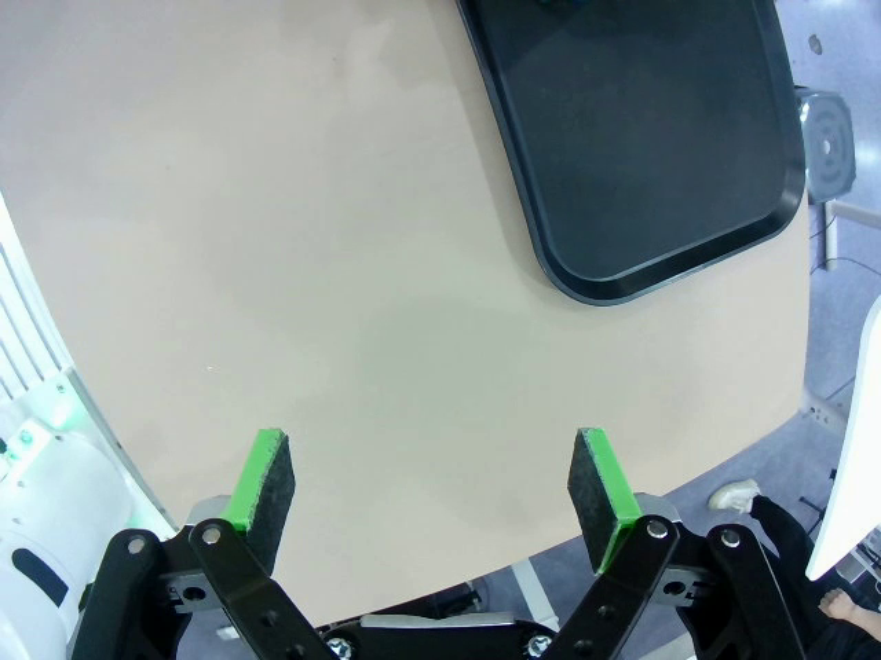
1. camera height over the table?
approximately 29.6 cm
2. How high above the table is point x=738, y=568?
approximately 25.4 cm
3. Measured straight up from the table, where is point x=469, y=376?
approximately 0.0 cm
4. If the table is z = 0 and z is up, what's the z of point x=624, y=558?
approximately 24.5 cm
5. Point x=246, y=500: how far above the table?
approximately 21.0 cm
